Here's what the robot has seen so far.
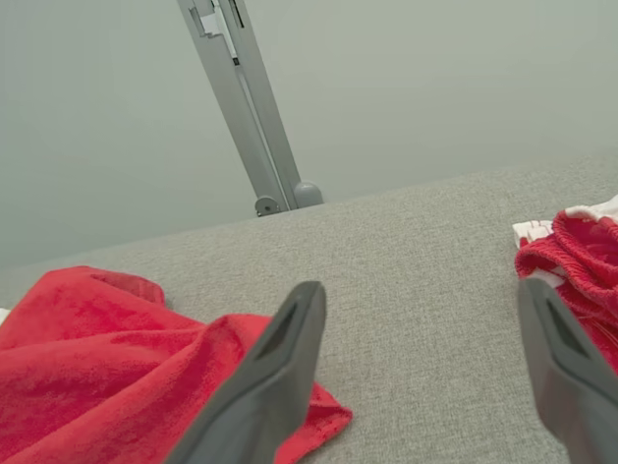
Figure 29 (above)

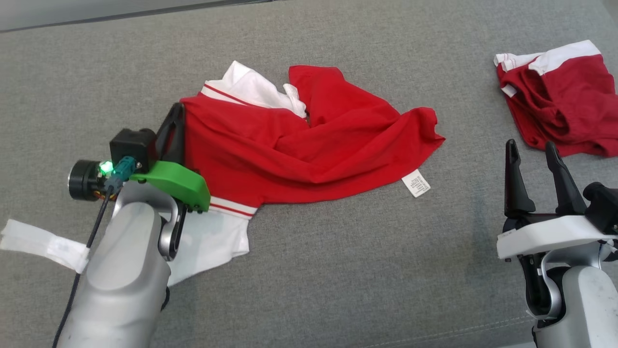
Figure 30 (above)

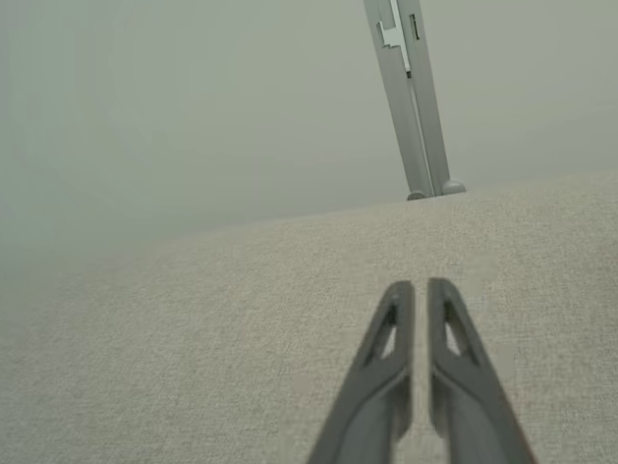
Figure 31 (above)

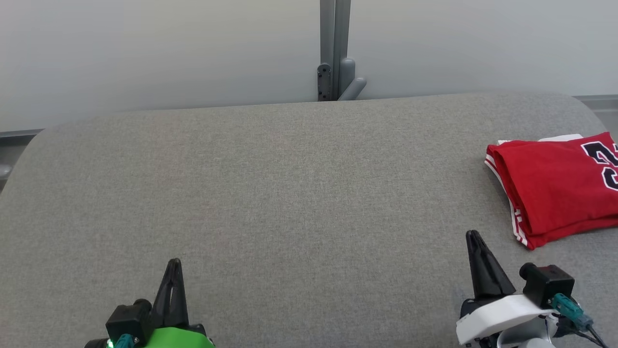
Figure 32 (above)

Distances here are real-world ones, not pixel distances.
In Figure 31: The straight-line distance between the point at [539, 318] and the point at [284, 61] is 20.5 inches.
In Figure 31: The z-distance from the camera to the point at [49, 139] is 34.3 inches.
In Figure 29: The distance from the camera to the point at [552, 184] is 13.8 inches.
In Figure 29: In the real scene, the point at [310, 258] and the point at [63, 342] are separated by 6.1 inches, point to point.
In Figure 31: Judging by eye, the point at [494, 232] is 13.8 inches from the camera.
